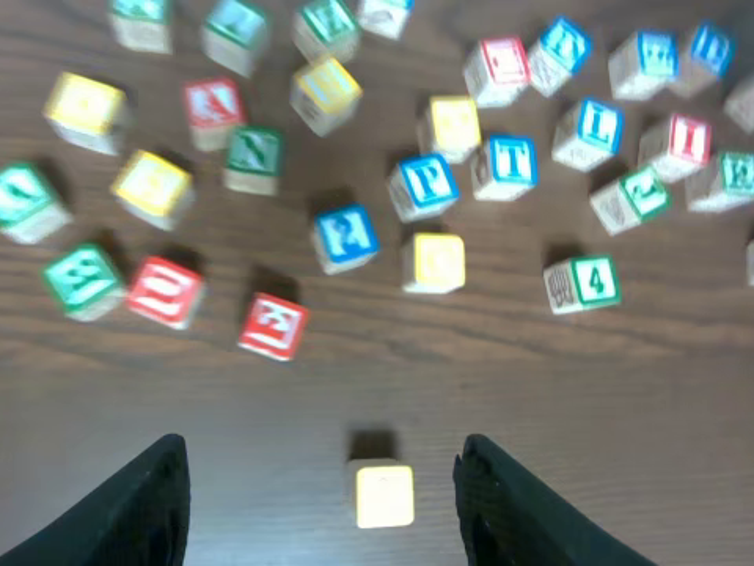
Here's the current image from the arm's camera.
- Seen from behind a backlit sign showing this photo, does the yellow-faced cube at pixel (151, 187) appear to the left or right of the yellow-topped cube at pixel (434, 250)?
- right
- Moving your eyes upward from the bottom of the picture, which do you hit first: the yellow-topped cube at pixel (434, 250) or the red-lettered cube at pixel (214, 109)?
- the yellow-topped cube
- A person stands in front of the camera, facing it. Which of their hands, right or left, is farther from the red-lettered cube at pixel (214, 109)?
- left
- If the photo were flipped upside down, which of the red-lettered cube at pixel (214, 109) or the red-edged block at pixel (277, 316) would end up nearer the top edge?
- the red-edged block
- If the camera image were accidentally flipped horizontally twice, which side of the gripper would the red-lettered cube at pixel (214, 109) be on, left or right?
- left
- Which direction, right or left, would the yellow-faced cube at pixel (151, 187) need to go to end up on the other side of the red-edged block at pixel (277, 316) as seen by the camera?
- right
